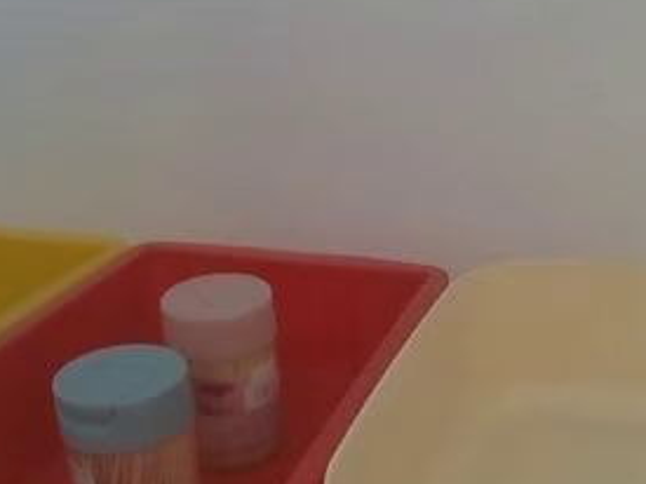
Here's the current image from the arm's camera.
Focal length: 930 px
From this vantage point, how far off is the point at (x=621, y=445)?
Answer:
43.1 centimeters
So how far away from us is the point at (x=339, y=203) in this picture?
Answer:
55.0 centimeters
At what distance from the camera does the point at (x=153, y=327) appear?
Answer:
52.2 centimeters
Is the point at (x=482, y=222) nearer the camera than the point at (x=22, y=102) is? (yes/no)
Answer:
yes
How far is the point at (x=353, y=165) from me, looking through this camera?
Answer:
53.9 centimeters
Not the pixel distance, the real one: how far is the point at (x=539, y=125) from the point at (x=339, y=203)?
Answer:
12.7 centimeters
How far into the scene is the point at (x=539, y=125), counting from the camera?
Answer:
48.9 centimeters
